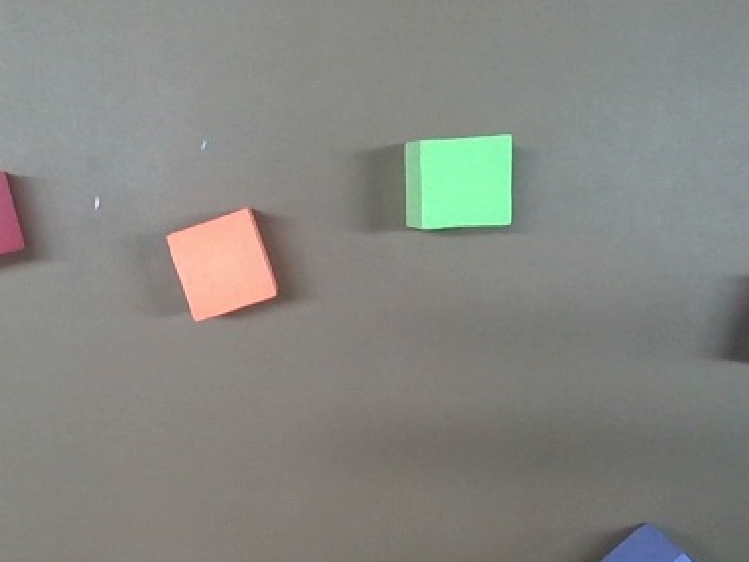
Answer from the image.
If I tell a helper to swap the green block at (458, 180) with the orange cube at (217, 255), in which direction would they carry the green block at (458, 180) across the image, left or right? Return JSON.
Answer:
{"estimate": "left"}
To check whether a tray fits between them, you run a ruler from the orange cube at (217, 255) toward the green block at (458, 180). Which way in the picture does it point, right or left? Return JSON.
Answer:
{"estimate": "right"}
